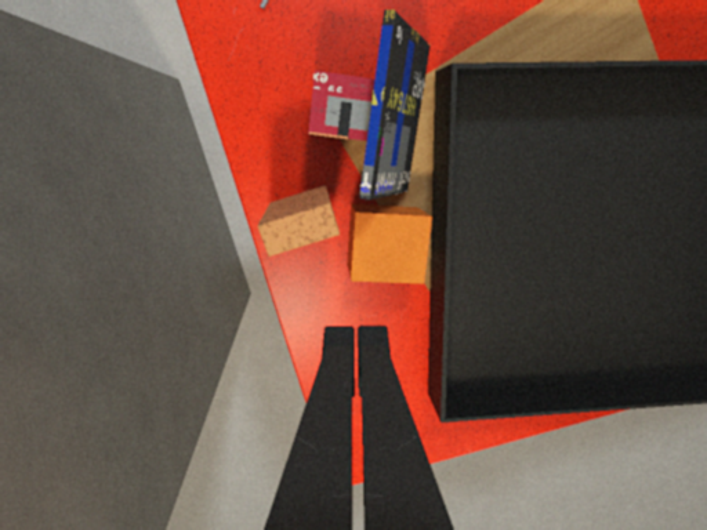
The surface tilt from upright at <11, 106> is 0 deg.
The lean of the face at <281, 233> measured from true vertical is 90 deg.
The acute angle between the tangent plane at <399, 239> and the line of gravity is 90 deg.
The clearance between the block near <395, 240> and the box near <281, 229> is 0.016 m.
